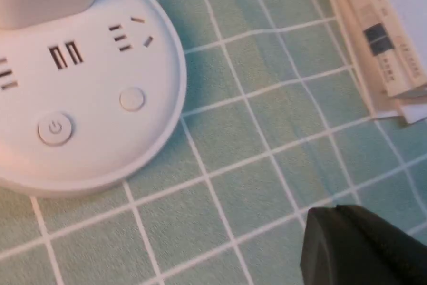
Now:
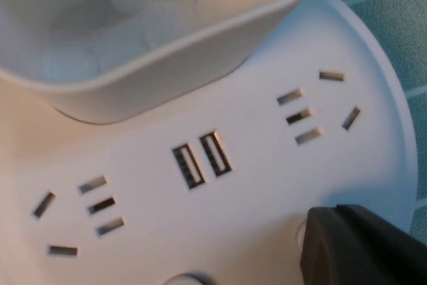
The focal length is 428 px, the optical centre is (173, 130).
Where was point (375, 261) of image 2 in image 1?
on the gripper
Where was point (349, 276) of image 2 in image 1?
on the gripper
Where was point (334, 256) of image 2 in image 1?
on the gripper
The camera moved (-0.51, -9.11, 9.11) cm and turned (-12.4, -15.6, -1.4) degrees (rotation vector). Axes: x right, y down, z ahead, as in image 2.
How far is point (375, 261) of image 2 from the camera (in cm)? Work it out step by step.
In image 1: it moves with the camera, so can't triangulate
Estimated depth ≈ 8.7 cm
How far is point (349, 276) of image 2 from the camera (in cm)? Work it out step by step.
In image 1: it moves with the camera, so can't triangulate
Estimated depth ≈ 8.2 cm
